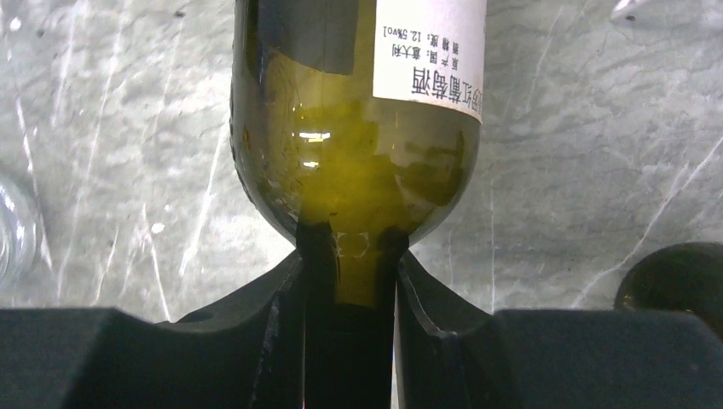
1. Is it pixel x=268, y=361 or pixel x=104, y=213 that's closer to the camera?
Pixel x=268, y=361.
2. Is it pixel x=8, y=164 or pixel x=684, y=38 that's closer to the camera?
Pixel x=684, y=38.
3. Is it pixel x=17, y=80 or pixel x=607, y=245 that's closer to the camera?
Pixel x=607, y=245.
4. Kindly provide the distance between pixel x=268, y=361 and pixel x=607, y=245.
About 7.3 inches.
